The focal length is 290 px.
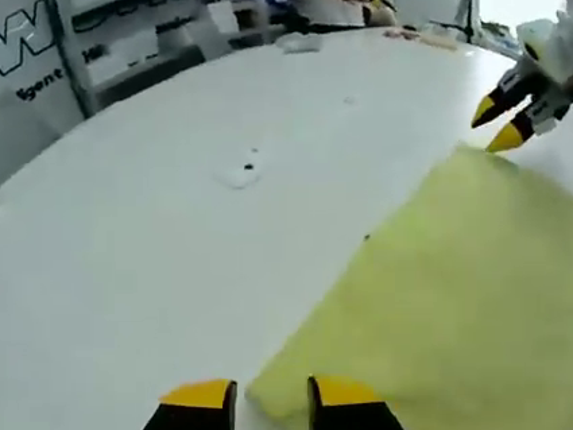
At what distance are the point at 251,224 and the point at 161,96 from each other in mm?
535

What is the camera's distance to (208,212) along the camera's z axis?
259 millimetres

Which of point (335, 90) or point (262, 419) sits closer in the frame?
point (262, 419)

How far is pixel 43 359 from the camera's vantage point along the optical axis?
0.15m

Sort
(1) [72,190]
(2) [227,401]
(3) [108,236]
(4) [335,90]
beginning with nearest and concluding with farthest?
(2) [227,401] → (3) [108,236] → (1) [72,190] → (4) [335,90]

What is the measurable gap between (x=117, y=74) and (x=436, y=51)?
68.01 inches

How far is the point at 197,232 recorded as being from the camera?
24.1 cm

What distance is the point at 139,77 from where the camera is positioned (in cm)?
186.6

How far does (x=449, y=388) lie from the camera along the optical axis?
0.12 meters

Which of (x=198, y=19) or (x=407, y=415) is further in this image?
(x=198, y=19)

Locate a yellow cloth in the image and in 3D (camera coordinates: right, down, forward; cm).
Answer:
[468,290], at (13.1, 4.9, 17.0)

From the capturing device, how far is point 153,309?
186 millimetres

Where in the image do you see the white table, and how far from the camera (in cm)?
(130, 250), 23.3 cm

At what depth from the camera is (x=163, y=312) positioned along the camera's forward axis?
0.604ft

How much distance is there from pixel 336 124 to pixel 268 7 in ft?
9.76

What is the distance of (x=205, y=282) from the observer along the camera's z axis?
0.660ft

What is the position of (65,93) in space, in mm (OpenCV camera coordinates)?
(-1654, -1003, 1566)

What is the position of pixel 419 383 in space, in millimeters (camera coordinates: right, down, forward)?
(78, 92, 129)

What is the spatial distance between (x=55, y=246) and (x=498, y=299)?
0.43 m
